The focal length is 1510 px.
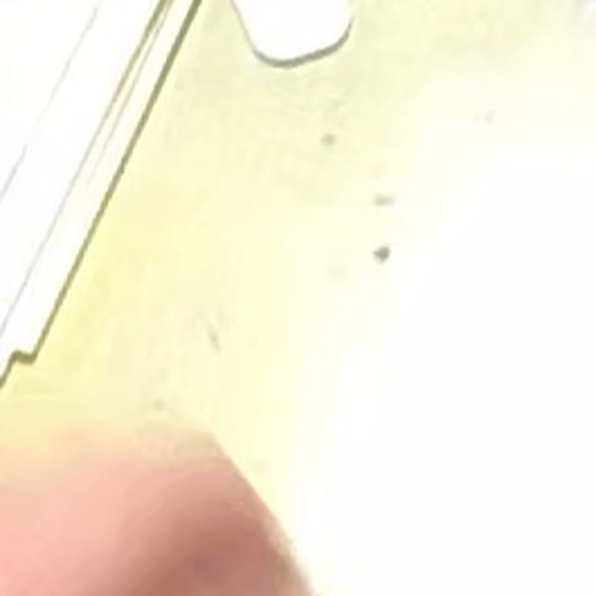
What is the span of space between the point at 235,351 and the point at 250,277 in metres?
0.021

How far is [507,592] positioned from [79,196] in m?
0.153

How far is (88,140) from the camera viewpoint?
1.341ft

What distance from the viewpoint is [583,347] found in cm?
36.1

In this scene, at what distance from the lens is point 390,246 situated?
1.253ft

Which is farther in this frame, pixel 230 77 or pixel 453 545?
pixel 230 77

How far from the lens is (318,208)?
391 millimetres

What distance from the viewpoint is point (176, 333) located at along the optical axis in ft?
1.243

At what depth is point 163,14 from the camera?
427 mm

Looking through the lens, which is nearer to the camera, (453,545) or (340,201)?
(453,545)

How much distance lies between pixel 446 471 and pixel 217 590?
107 mm

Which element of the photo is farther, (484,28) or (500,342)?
(484,28)

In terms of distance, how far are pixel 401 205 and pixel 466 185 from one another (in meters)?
0.018

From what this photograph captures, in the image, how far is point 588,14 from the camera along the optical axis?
16.12 inches

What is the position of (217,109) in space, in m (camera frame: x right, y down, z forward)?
(-0.021, -0.051, 0.410)

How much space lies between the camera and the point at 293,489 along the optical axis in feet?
1.168

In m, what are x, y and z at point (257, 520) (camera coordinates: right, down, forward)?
(-0.007, 0.039, 0.266)

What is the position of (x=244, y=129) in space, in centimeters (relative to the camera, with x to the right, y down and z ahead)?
(-1.4, -4.5, 40.6)

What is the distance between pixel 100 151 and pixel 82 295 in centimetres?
4.2

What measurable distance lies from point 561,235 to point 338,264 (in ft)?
0.186

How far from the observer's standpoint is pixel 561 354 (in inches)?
14.22
